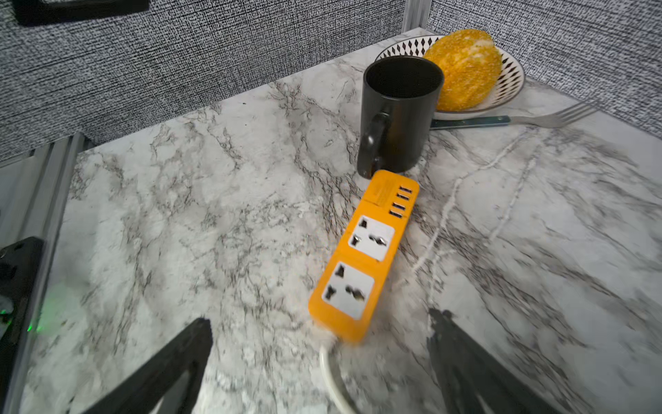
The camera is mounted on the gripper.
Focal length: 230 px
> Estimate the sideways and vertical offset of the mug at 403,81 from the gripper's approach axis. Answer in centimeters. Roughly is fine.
right 9, then up 8
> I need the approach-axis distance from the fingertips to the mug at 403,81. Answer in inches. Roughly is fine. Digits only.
9
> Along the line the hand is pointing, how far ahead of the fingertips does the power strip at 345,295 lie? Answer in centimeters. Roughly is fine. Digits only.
7
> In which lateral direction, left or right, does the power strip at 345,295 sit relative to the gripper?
right
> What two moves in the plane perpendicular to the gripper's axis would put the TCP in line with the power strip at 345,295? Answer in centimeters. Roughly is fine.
right 2, then down 5
